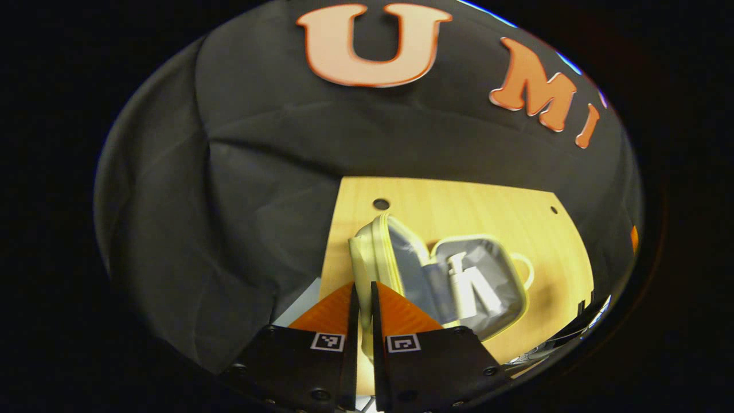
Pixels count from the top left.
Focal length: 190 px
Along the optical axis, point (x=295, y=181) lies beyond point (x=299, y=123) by 19.2 centimeters.
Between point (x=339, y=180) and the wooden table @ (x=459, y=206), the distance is 46.7 centimeters.
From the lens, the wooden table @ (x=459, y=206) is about 61.7 centimeters away.
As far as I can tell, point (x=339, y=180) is 69.1 centimeters from the camera.
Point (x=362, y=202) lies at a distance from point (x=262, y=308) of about 75.2 centimeters.
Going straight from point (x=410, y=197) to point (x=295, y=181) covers 43.3 centimeters.
